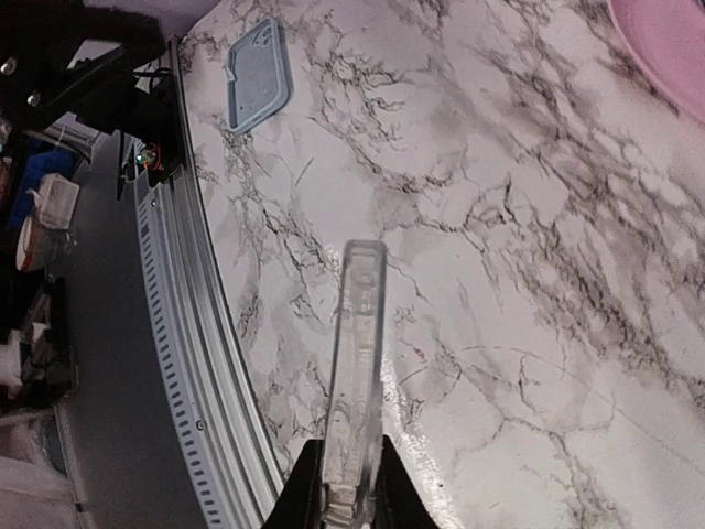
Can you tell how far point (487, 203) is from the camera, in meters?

About 0.231 meters

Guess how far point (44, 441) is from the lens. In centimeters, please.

About 59.8 centimeters

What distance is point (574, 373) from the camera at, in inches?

About 7.3 inches

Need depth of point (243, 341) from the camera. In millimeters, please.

About 316 millimeters

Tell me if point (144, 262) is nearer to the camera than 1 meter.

Yes

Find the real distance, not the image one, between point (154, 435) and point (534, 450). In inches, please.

About 15.2 inches

